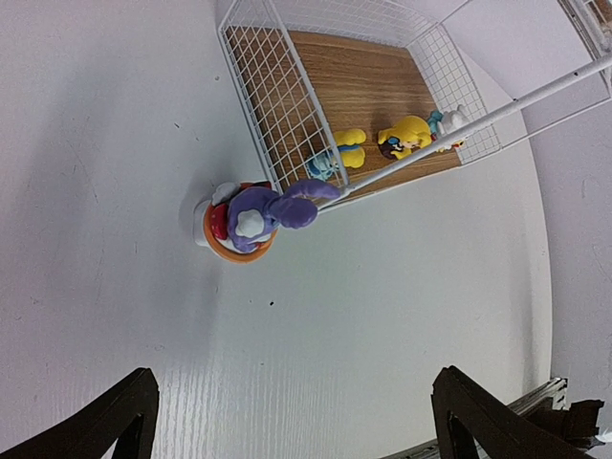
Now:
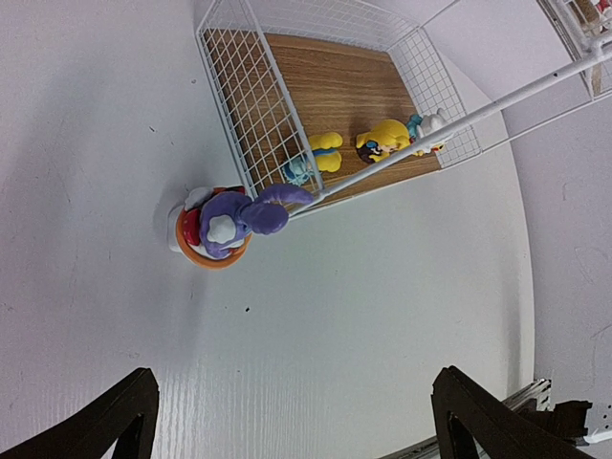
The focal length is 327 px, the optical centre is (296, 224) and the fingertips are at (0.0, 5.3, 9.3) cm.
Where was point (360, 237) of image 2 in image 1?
[381, 233]
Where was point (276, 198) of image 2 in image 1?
[304, 193]
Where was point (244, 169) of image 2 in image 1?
[268, 165]
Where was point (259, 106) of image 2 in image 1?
[284, 103]
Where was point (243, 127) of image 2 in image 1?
[267, 123]
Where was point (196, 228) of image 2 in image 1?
[224, 222]
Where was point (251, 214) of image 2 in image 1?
[280, 209]
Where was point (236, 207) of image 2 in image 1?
[264, 201]
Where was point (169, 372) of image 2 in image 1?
[194, 365]
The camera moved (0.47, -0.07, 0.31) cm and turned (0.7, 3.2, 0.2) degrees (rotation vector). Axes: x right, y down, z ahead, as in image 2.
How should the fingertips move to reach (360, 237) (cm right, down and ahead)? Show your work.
Match in image 1: (381, 233)
Lens distortion: small
Corrected for the turn = (381, 233) rotated by (-0.7, -3.2, -0.2) degrees = (362, 237)
Shift in x = 362 - 360 = 2 px, too small to triangulate
Depth by eye ≈ 31.8 cm
Right of the camera = (x - centre x) × depth / focal length = (360 - 296) × 31.8 / 327 = 6.2 cm
Down from the camera = (y - centre y) × depth / focal length = (237 - 224) × 31.8 / 327 = 1.3 cm
From the fingertips = (right, down, depth) - fingertips = (6.2, 1.3, 31.8) - (0.0, 5.3, 9.3) = (6.2, -4.0, 22.5) cm
Between the fingers? no
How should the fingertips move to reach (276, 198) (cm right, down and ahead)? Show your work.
Match in image 1: (304, 193)
Lens distortion: small
Corrected for the turn = (304, 193) rotated by (-0.7, -3.2, -0.2) degrees = (286, 197)
Shift in x = 286 - 276 = 10 px
Pixels from centre = 286 - 296 = -10 px
Depth = (focal length × move right - pixels from centre × move ahead) / shift = (327 × 0.47 - (-10) × 0.31) / 10 = (153.69 - (-3.1)) / 10 = 156.79 / 10 = 15.7 cm
Right of the camera = (x - centre x) × depth / focal length = (276 - 296) × 15.7 / 327 = -1.0 cm
Down from the camera = (y - centre y) × depth / focal length = (198 - 224) × 15.7 / 327 = -1.2 cm
From the fingertips = (right, down, depth) - fingertips = (-1.0, -1.2, 15.7) - (0.0, 5.3, 9.3) = (-1.0, -6.5, 6.4) cm
Between the fingers? no
